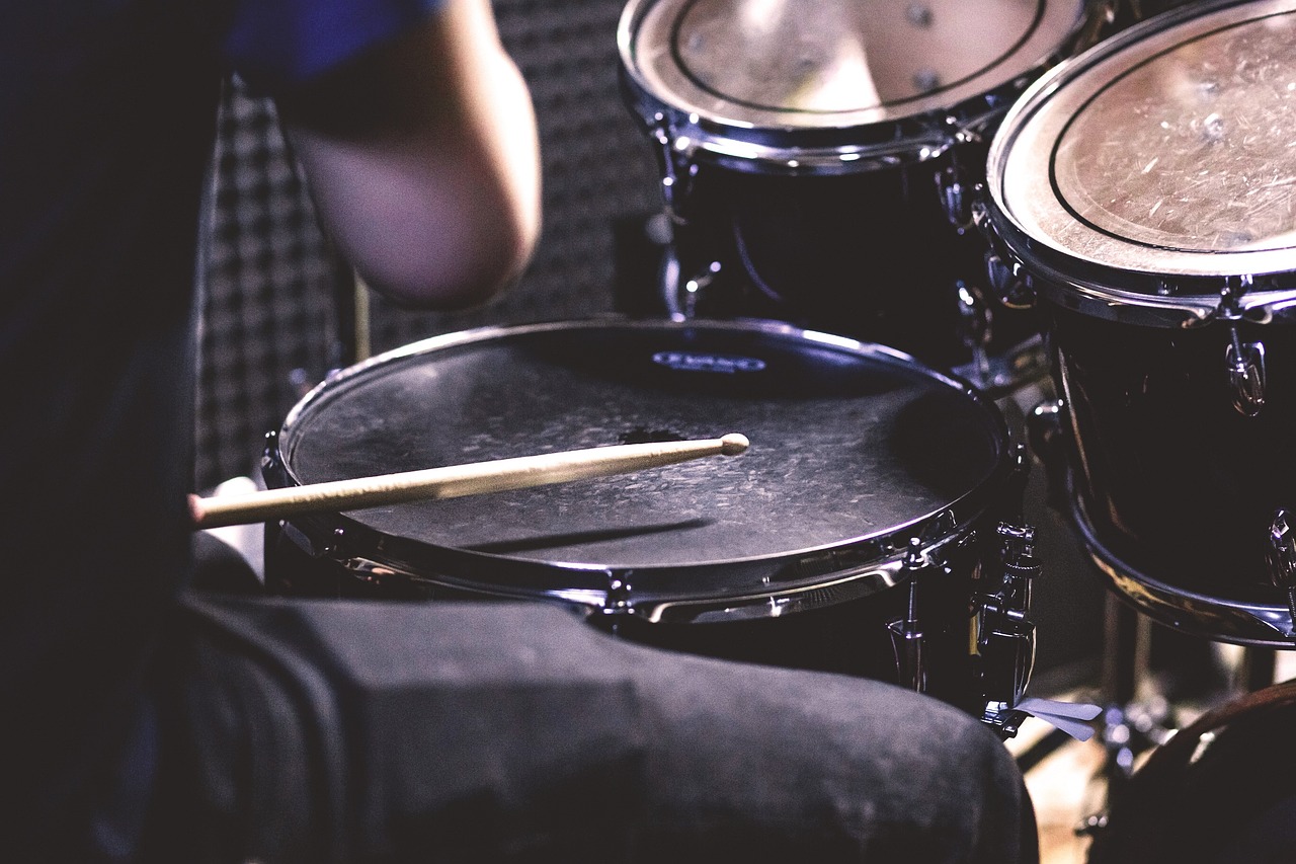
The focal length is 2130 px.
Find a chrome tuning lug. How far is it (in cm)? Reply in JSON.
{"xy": [910, 625], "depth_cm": 102.6}
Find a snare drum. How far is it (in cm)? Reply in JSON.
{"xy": [694, 537], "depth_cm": 103.1}
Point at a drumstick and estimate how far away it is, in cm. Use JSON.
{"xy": [454, 480], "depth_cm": 102.2}
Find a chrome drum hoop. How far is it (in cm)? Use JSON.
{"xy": [648, 578], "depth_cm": 98.3}
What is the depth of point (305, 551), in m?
1.054
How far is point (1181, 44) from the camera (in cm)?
124.7
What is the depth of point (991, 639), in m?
1.085
